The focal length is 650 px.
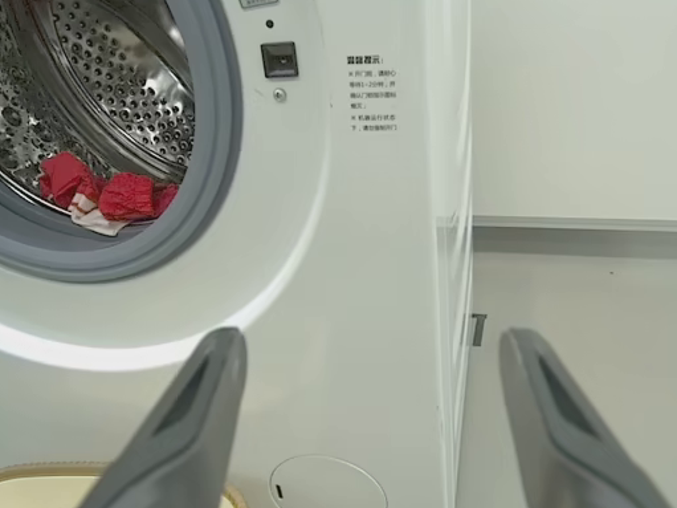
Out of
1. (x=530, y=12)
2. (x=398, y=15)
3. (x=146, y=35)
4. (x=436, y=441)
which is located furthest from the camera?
(x=530, y=12)

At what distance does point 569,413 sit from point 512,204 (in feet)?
3.00

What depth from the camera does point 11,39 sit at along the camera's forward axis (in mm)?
712

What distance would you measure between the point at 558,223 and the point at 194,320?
0.66 meters

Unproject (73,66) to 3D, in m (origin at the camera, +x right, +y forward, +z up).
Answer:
(-0.308, 0.764, 0.216)

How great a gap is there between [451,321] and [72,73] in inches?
21.56

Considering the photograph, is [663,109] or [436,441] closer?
[436,441]

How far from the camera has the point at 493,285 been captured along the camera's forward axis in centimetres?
94.5

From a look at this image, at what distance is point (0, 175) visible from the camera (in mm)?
541

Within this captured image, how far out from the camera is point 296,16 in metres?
0.36

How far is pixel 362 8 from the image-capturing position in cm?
33.8

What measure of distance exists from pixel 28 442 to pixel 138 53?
0.43 meters

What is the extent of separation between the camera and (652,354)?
2.563 ft

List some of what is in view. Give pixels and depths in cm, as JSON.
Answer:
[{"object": "clothes", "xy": [102, 195], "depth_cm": 52.4}]

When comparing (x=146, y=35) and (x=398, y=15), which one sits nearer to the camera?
(x=398, y=15)

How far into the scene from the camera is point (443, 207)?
0.41m

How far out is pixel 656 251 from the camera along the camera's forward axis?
3.248ft

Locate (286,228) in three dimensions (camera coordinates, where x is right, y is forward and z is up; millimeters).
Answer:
(-35, 429, 16)
